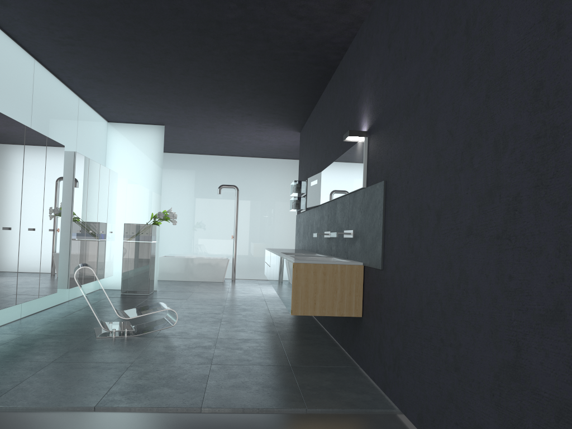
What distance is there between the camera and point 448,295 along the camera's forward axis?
3.04m

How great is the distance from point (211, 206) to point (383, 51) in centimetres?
1097

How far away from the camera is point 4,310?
6.60 metres

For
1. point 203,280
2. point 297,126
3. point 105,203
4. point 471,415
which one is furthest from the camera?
point 203,280

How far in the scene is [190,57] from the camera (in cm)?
696

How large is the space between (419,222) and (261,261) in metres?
11.9

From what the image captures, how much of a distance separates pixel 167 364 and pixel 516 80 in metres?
4.02

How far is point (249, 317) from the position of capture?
8029 millimetres

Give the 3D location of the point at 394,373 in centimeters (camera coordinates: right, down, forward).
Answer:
(88, 120, 400)

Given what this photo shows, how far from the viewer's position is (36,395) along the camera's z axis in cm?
386

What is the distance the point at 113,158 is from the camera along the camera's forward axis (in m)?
11.2

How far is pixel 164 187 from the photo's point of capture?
49.4ft

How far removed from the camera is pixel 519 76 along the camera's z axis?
2.35 metres

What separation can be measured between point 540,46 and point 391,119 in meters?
2.19

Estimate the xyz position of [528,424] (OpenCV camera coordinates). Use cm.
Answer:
(106, 87, 216)

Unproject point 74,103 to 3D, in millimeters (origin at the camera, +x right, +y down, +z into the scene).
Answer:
(-3833, -2206, 8978)

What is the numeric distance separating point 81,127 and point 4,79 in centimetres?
310

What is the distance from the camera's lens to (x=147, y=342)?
19.4 ft

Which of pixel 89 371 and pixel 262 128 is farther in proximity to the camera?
pixel 262 128

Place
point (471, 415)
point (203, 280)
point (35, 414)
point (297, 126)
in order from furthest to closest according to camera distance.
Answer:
point (203, 280) → point (297, 126) → point (35, 414) → point (471, 415)

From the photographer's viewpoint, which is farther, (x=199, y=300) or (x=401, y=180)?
(x=199, y=300)

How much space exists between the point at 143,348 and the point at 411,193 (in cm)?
354

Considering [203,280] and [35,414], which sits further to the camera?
[203,280]
